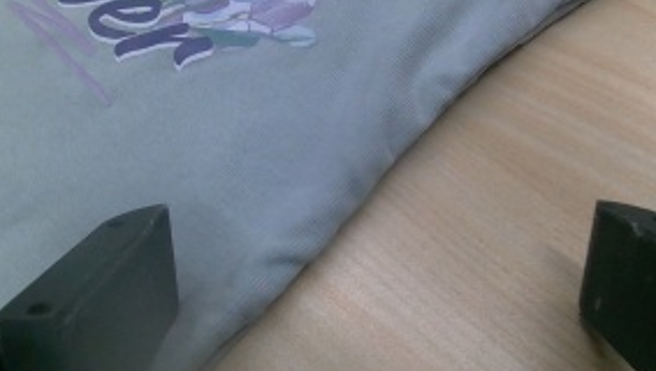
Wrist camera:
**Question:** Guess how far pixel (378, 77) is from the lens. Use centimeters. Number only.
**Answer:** 12.0

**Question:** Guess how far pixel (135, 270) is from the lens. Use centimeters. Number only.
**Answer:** 7.3

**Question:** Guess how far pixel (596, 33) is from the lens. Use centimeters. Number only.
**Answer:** 13.6

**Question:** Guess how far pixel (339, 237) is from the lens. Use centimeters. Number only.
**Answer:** 10.9

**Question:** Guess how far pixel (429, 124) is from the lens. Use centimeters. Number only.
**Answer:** 11.6

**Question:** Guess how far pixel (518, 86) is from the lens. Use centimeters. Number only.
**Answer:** 12.8

